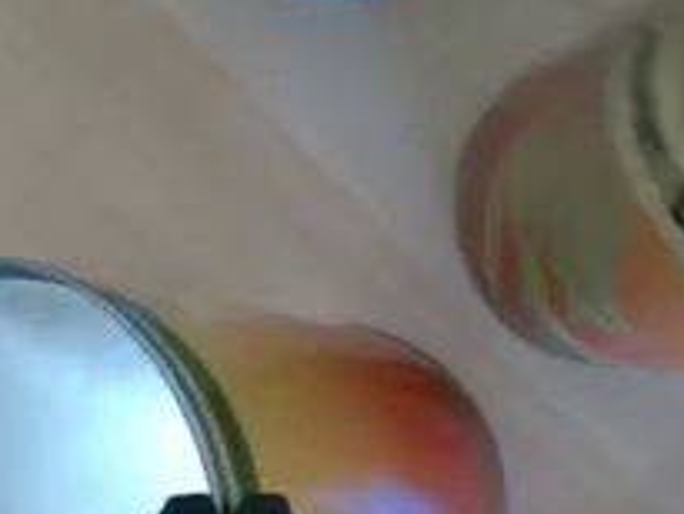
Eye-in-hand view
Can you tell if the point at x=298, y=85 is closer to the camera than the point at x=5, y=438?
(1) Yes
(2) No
2
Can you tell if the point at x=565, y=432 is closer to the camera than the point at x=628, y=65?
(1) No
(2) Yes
1
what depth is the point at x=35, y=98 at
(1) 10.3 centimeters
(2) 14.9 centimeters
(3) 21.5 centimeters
3
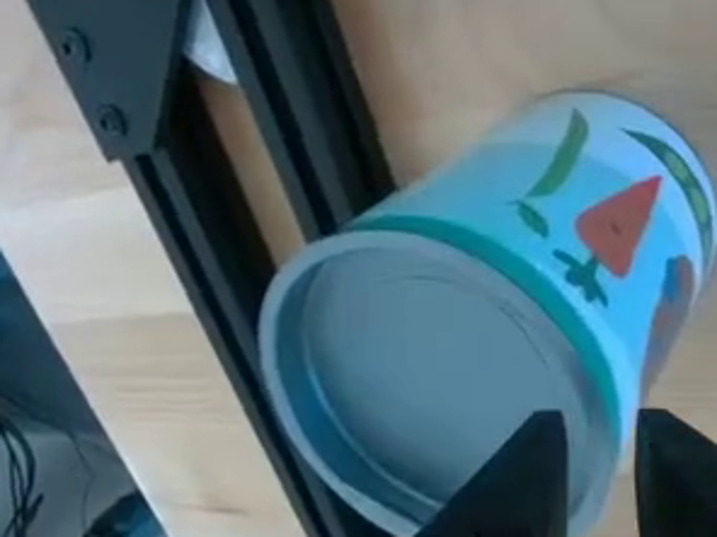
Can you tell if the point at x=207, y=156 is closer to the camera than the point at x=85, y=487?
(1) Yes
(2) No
1
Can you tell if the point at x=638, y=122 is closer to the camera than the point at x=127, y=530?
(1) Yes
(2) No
1
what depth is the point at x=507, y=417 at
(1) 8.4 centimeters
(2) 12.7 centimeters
2
